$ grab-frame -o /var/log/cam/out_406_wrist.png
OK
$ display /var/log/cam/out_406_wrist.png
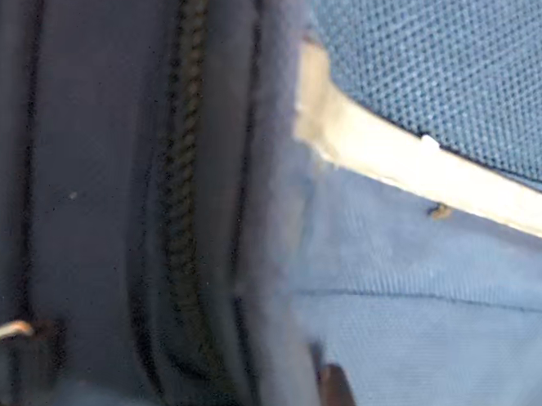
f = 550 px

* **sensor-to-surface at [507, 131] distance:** 10.2 centimetres
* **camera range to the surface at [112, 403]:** 9.1 centimetres
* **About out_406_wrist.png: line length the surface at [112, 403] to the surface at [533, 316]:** 9.9 centimetres
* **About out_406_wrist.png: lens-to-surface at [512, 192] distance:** 11.0 centimetres
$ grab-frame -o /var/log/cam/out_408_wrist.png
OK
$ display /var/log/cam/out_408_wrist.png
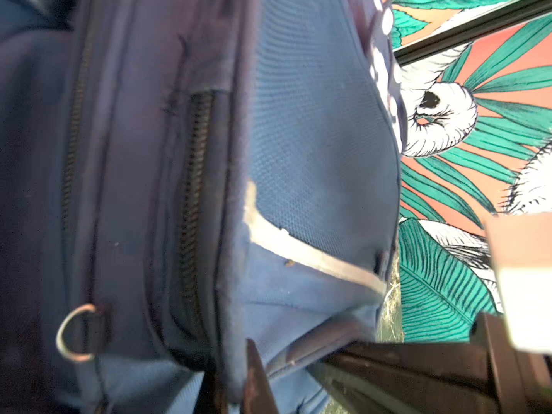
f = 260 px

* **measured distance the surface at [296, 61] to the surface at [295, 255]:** 6.3 centimetres
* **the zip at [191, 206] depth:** 6.3 centimetres
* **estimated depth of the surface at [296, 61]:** 8.2 centimetres
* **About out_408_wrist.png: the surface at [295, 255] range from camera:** 10.4 centimetres
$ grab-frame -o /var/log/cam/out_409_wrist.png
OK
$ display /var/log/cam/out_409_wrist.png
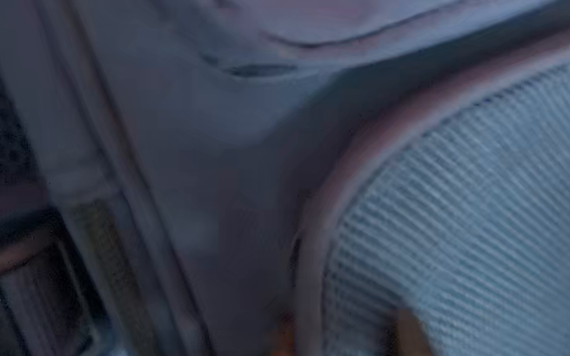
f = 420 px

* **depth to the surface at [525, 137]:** 9.5 centimetres
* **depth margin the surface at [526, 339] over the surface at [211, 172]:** 2.1 centimetres
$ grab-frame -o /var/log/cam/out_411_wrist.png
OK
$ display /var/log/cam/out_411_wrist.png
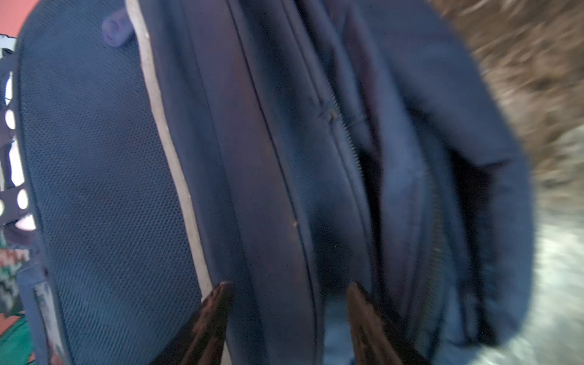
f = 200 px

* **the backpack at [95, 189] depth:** 11.4 centimetres
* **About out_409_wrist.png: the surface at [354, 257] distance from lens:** 9.1 centimetres
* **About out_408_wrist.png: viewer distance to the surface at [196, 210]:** 6.3 centimetres
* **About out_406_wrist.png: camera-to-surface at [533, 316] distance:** 13.8 centimetres
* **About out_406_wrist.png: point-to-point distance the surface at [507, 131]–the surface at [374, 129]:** 3.6 centimetres
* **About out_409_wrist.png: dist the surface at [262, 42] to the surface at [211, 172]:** 3.0 centimetres
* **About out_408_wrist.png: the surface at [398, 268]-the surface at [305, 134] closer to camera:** the surface at [305, 134]
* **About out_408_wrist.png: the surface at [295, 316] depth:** 11.3 centimetres
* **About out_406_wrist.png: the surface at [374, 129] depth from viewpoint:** 8.2 centimetres
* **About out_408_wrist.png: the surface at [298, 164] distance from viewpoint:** 9.5 centimetres
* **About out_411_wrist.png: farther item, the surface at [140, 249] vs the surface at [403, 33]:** the surface at [140, 249]
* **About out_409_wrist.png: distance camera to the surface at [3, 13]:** 7.9 centimetres
